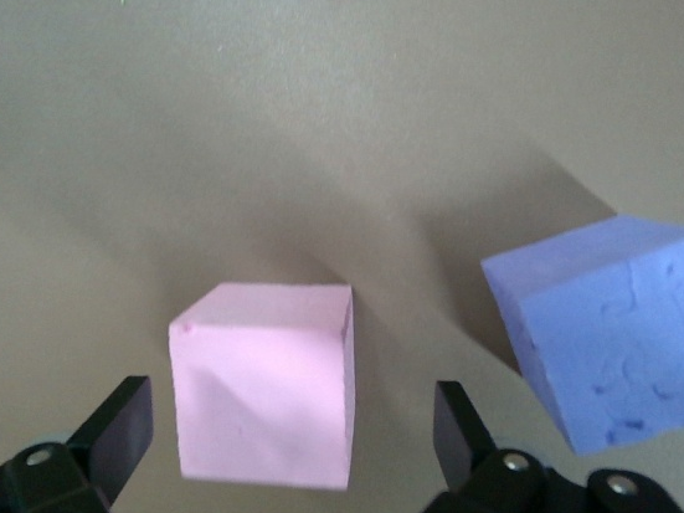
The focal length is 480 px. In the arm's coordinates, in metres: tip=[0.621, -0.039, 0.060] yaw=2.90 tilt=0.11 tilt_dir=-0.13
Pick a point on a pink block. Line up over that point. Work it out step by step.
Pink block: pixel (261, 352)
Spot straight below the gripper: (296, 398)
Gap right in the picture ≈ -0.012 m
Gap up in the picture ≈ 0.017 m
Picture right, in the arm's axes = (cos(yaw), sin(yaw)) = (cos(2.90), sin(2.90)) = (-0.971, 0.239)
Picture up, in the arm's axes = (-sin(yaw), cos(yaw)) = (-0.239, -0.971)
Move = gap right · picture right + gap up · picture up = -0.012 · (-0.971, 0.239) + 0.017 · (-0.239, -0.971) = (0.008, -0.019) m
Target = tip + move = (0.621, -0.039) + (0.008, -0.019) = (0.629, -0.058) m
Distance to move = √(0.008² + (-0.019)²) = 0.021 m
Already lined up (within 0.02 m)? 0.021 ≥ 0.02, so no
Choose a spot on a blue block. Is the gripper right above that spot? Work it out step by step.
Blue block: pixel (608, 302)
Spot straight below the gripper: (296, 398)
Gap right in the picture ≈ 0.102 m
Gap up in the picture ≈ 0.037 m
Picture right, in the arm's axes = (cos(yaw), sin(yaw)) = (cos(2.90), sin(2.90)) = (-0.971, 0.239)
Picture up, in the arm's axes = (-sin(yaw), cos(yaw)) = (-0.239, -0.971)
Move = gap right · picture right + gap up · picture up = 0.102 · (-0.971, 0.239) + 0.037 · (-0.239, -0.971) = (-0.108, -0.012) m
Target = tip + move = (0.621, -0.039) + (-0.108, -0.012) = (0.513, -0.051) m
Distance to move = √((-0.108)² + (-0.012)²) = 0.109 m
Lined up (within 0.02 m)? 0.109 ≥ 0.02, so no
